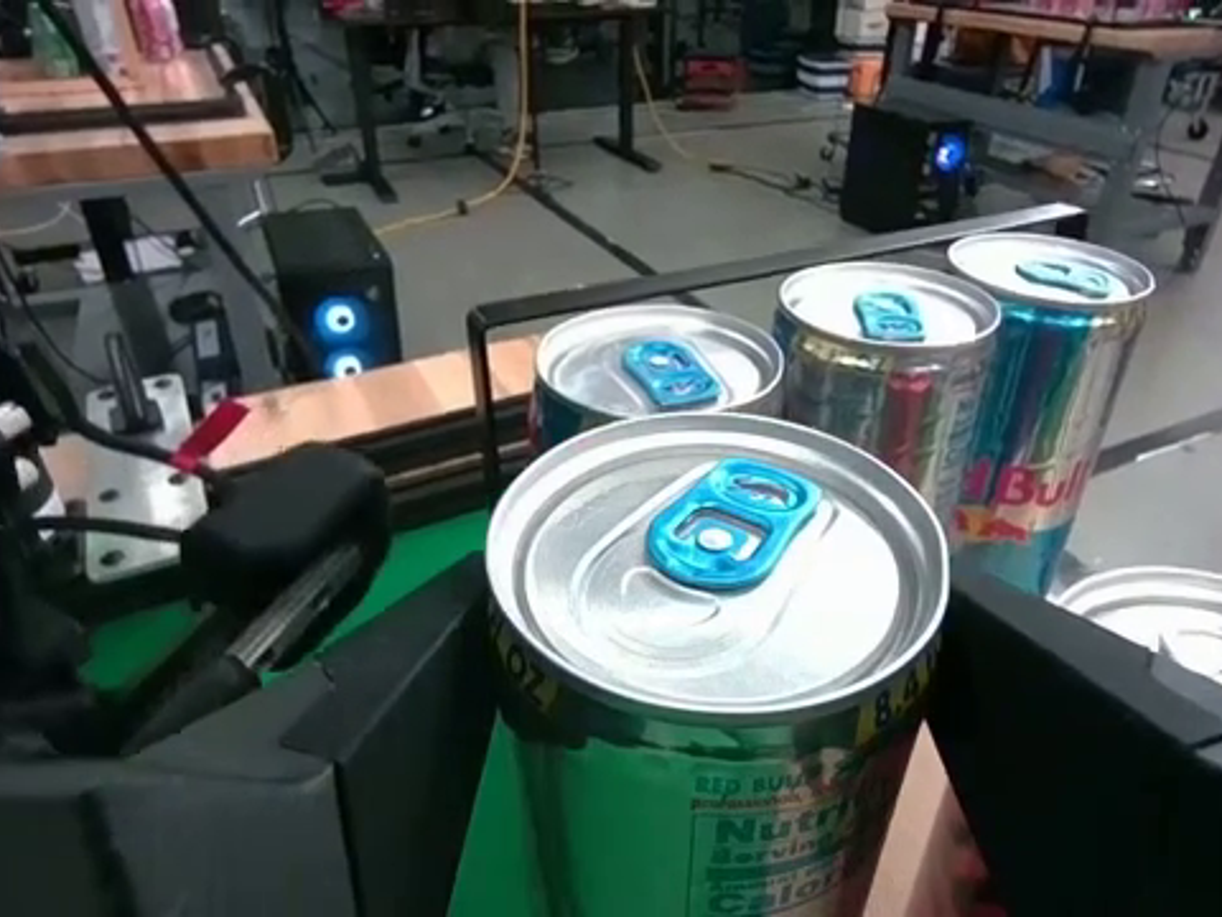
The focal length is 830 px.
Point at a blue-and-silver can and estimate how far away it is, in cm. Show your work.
Pixel: (635, 360)
Edges: (532, 387), (778, 346)
Apparent size = √((778 − 532)² + (387 − 346)²) = 249 px
Physical size ≈ 5.4 cm
Distance = focal length × physical size ÷ apparent size = 830 × 5.4 ÷ 249 = 18.0 cm
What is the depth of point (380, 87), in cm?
375.0
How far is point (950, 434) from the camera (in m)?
0.189
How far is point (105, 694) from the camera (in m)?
0.160
